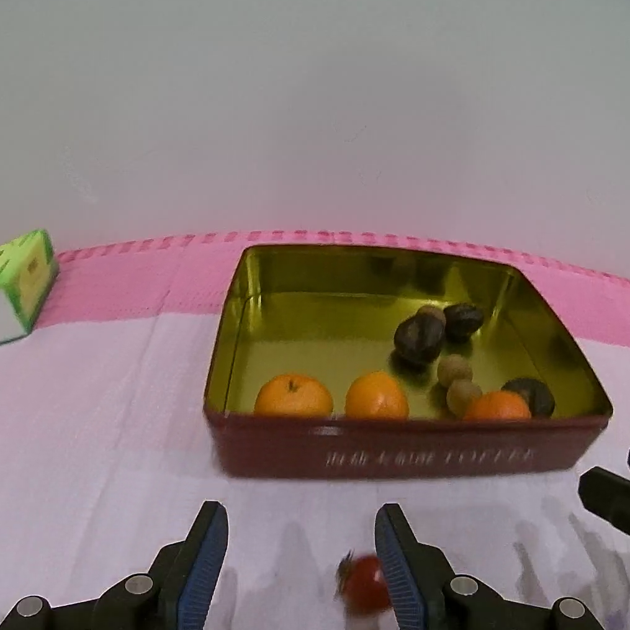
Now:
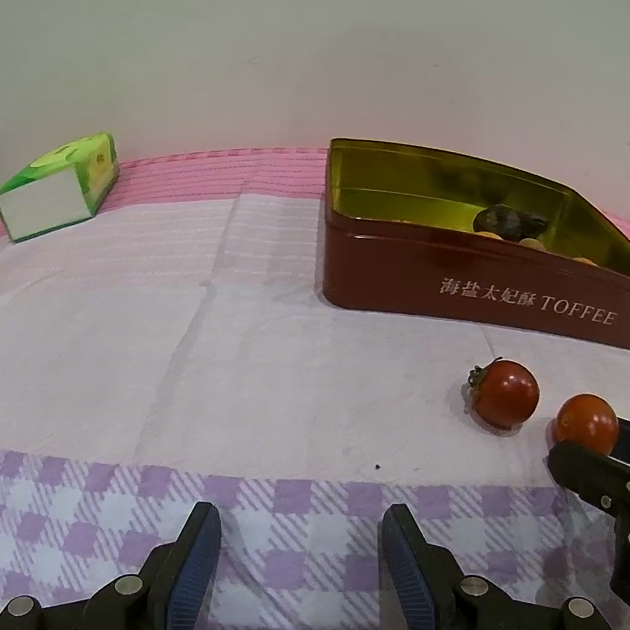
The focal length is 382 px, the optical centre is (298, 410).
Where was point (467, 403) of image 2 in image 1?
[338, 587]
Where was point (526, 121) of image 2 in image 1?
[472, 178]
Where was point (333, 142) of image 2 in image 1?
[249, 249]
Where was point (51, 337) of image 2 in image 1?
out of view
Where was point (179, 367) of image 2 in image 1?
[91, 547]
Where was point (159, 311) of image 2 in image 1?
[75, 479]
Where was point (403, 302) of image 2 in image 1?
[290, 474]
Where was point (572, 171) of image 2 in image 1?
[526, 225]
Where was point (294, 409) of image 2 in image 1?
hidden
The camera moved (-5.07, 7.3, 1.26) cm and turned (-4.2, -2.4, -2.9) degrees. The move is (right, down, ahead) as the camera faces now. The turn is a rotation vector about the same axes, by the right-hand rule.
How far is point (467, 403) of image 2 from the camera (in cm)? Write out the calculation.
In image 1: (338, 587)
Lens distortion: too large to triangulate
Depth ≈ 15.5 cm
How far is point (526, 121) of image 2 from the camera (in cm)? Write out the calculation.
In image 1: (472, 178)
Lens distortion: too large to triangulate
Depth ≈ 29.5 cm
